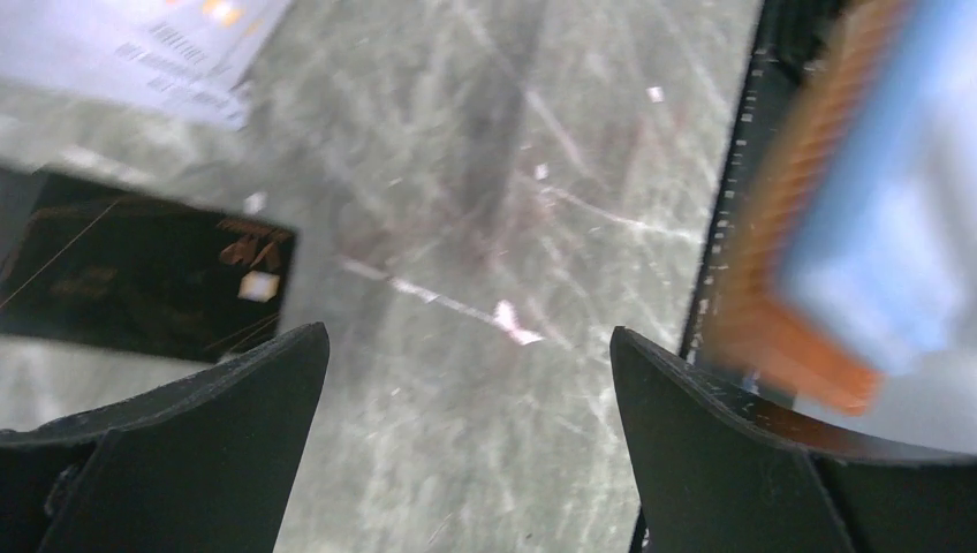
With 7 cm more along my pointing direction, would I still be short of the black card at (141, 273)?
(1) No (2) Yes
Answer: (1) No
Which way should the end effector shift to line up with the black card at (141, 273), left or right?
(1) left (2) right
Answer: (1) left
